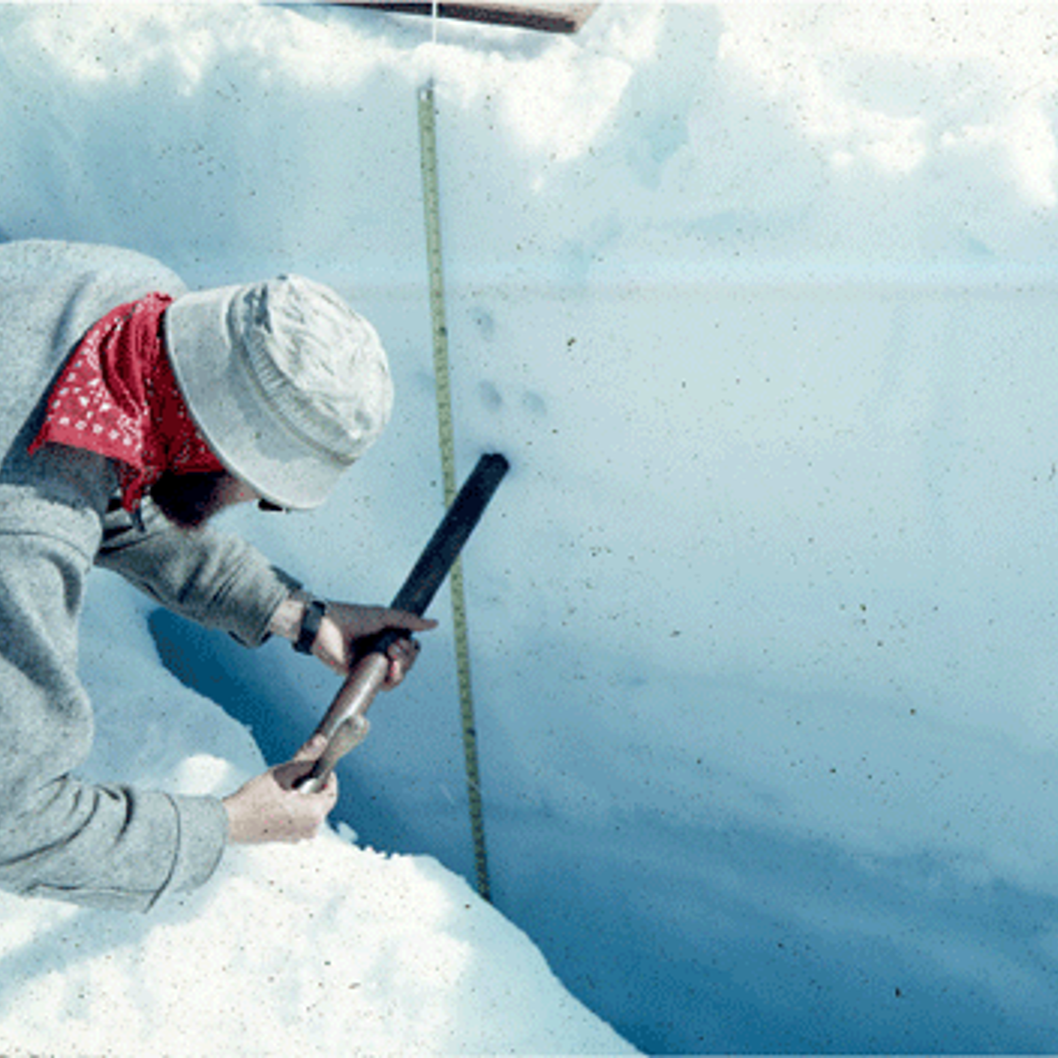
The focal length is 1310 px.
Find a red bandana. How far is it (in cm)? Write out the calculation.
Location: (127, 401)
Endpoints: (103, 317), (151, 485)
Span in the image = √((151 − 103)² + (485 − 317)²) = 175 px
Physical span ≈ 20.5 cm
Distance = focal length × physical span ÷ span in the image = 1310 × 20.5 ÷ 175 = 153.5 cm
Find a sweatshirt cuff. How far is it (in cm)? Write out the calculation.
Location: (196, 843)
Endpoints: (187, 891), (208, 798)
Span in the image = √((208 − 187)² + (891 − 798)²) = 95 px
Physical span ≈ 12.8 cm
Distance = focal length × physical span ÷ span in the image = 1310 × 12.8 ÷ 95 = 176.5 cm
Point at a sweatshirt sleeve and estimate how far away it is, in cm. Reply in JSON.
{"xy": [37, 743], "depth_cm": 149.2}
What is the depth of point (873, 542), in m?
2.409
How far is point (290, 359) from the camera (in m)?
1.512
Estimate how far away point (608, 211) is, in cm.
220.1
